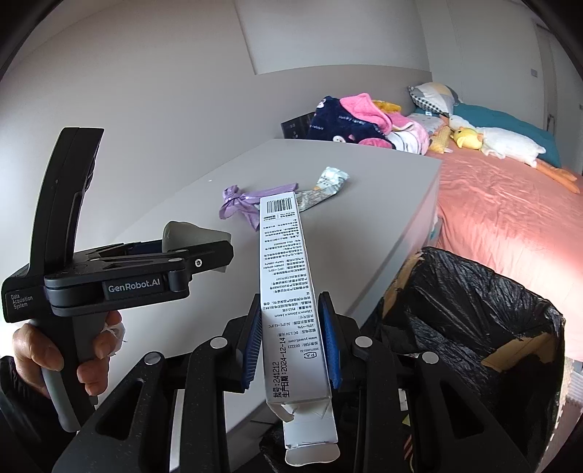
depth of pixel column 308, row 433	3.1 in
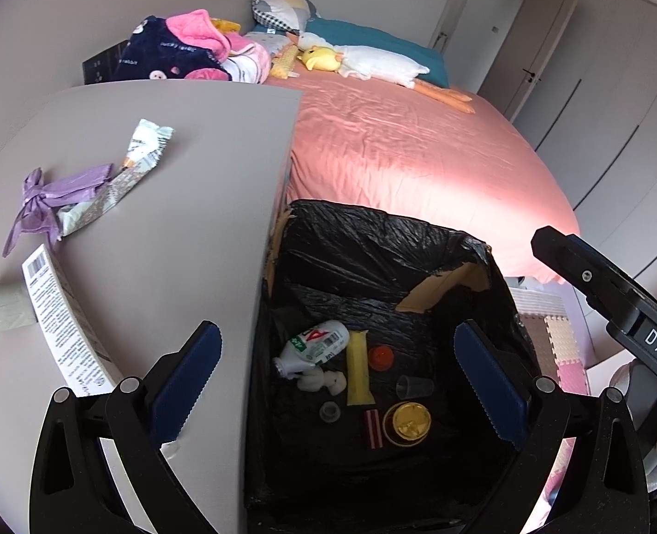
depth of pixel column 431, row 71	55.1 in
